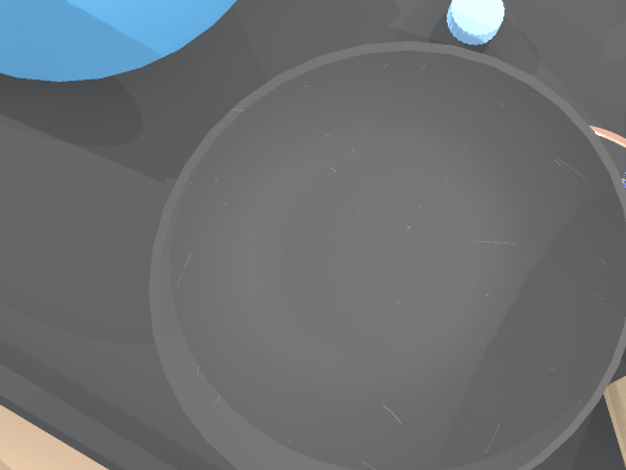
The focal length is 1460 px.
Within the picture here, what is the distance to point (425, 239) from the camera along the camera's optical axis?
52.2 cm

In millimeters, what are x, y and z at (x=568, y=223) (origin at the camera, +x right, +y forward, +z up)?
(90, 510, 4)

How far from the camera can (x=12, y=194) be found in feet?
1.942

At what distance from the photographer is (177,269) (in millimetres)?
489

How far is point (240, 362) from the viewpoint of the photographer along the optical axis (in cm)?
51.4

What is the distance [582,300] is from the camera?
51.4 centimetres

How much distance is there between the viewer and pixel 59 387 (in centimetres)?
57.5

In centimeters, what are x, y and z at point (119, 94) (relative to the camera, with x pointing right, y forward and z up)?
(-8.0, 60.5, 5.8)

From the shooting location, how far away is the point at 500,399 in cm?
52.6

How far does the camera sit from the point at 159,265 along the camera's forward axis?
0.477m

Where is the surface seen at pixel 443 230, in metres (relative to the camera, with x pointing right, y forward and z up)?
(0.047, 0.522, 0.002)

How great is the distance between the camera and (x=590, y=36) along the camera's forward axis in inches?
24.65
